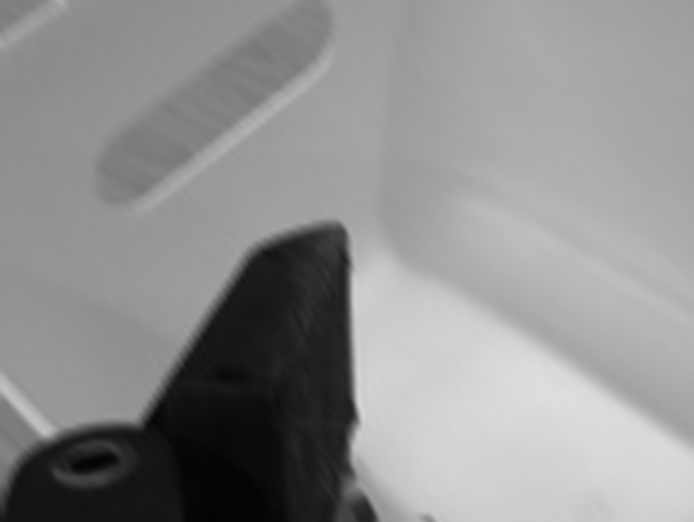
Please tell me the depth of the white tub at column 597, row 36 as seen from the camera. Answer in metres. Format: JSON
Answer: {"result_m": 0.26}
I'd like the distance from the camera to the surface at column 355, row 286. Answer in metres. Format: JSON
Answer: {"result_m": 0.33}
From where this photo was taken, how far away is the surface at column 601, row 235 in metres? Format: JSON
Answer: {"result_m": 0.31}
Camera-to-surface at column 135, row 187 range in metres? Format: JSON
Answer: {"result_m": 0.39}
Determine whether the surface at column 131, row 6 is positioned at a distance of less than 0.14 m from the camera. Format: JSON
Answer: {"result": false}
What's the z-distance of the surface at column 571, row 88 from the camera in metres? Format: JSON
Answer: {"result_m": 0.28}
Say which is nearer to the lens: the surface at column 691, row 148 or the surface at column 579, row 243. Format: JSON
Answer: {"result": "surface at column 691, row 148"}
